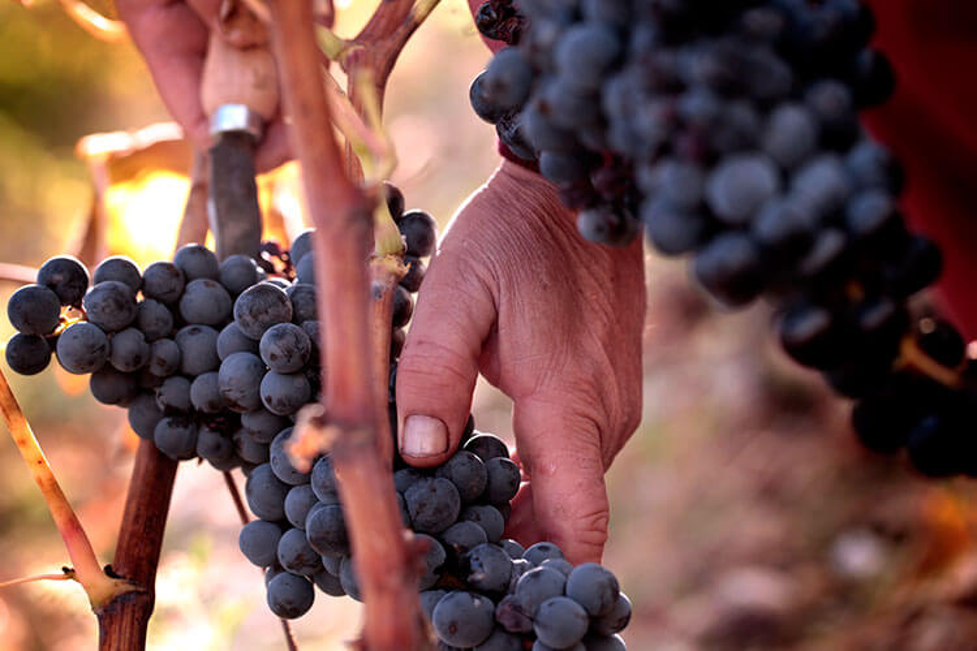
> how wide would u say the knife handle is
In millimetres, please. Roughly is fine. Reply in plain English.
Probably around 22 millimeters.
> gripper aperture needed for the metal blade in millimetres? Roughly is fine. Reply in plain English.
It's about 14 millimeters across.
> Can the hand, opened 29 millimeters, get around the dark purple grape near column 266, row 494? True or false?
true
> Give the 3D distance separating the knife handle near column 240, row 69 and the metal blade near column 235, row 195. In millimetres, please. Roughly is fine. Reply in plain English.
About 45 millimeters apart.
> Please work out how wide the single grape near column 241, row 380 is. In millimetres, please. Roughly is fine. Reply in plain English.
Somewhere near 14 millimeters.
> Tell me the distance from the camera to the knife handle. In millimetres, please. Roughly is fine. Reply in plain English.
Roughly 403 millimeters from the viewpoint.
> Where along the depth axis is the single grape near column 241, row 380, counting from the camera in millimetres? Roughly is fine. Reply in plain English.
It's 320 millimeters away.
> For this photo, is the metal blade or the dark purple grape near column 266, row 494 closer to the camera? Reply in plain English.
That's the dark purple grape.
